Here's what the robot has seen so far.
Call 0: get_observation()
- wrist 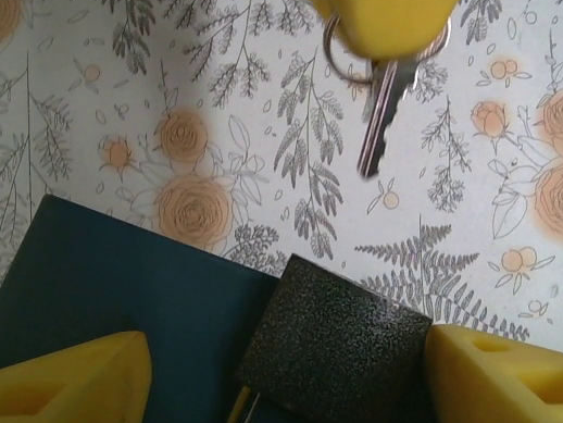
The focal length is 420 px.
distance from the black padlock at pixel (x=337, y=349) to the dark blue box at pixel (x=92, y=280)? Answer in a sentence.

distance from the black padlock at pixel (x=337, y=349) to the dark blue box at pixel (x=92, y=280) is roughly 58 millimeters

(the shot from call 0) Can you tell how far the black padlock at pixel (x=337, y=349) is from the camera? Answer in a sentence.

The black padlock at pixel (x=337, y=349) has a depth from the camera of 85 millimeters.

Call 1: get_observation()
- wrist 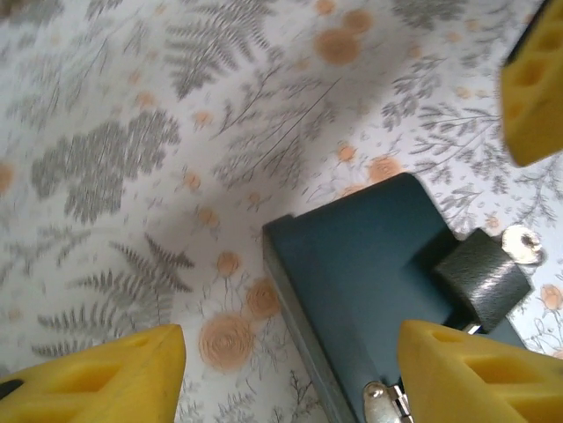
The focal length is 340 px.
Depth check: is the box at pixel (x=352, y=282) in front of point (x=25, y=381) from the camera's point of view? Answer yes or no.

No

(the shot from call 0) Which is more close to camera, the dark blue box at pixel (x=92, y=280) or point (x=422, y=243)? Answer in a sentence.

From the camera's viewpoint, the closer of the dark blue box at pixel (x=92, y=280) and point (x=422, y=243) is the dark blue box at pixel (x=92, y=280).

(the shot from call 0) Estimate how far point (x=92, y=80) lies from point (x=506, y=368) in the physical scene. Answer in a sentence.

A string stretched from point (x=506, y=368) to point (x=92, y=80) would measure 239 millimeters.

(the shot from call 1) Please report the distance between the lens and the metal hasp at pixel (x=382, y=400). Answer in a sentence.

The camera sees the metal hasp at pixel (x=382, y=400) at a depth of 123 millimeters.

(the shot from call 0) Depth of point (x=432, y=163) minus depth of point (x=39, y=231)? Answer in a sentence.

The depth of point (x=432, y=163) exceeds that of point (x=39, y=231) by 115 millimeters.

